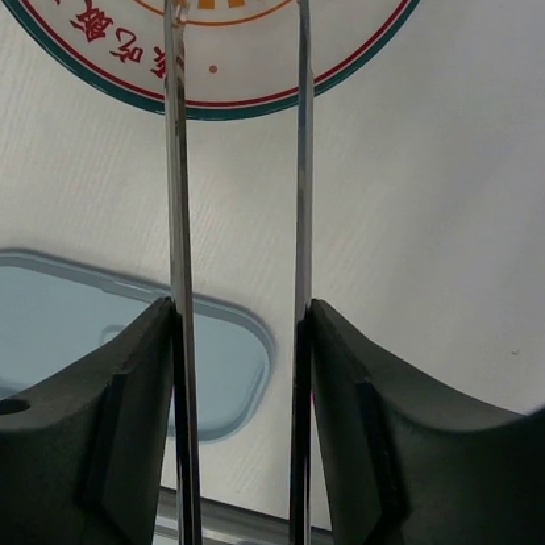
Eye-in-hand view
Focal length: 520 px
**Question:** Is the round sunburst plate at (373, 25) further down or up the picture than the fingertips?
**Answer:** Up

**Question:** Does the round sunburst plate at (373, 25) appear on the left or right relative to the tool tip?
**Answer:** Right

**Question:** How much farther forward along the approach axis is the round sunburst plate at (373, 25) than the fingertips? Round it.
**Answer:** ~13 centimeters

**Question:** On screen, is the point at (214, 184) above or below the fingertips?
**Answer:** Above

